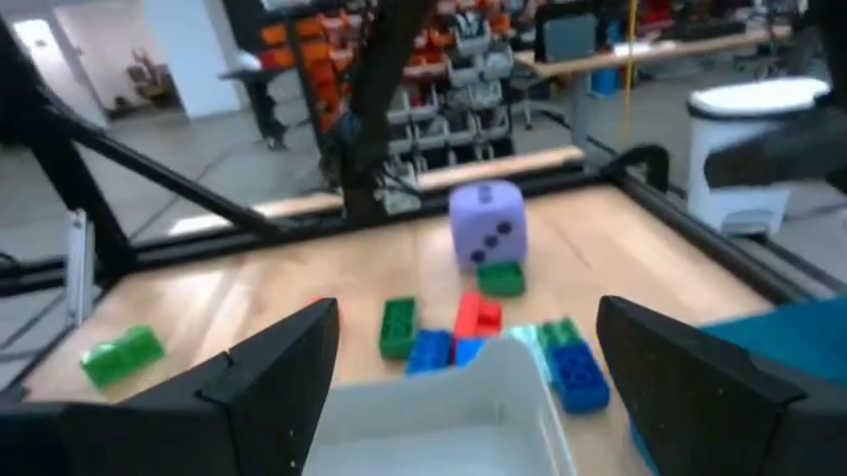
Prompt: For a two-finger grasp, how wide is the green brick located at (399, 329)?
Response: 0.032 m.

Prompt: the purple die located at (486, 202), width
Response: 0.078 m.

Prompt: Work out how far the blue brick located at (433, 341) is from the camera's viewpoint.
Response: 0.361 m.

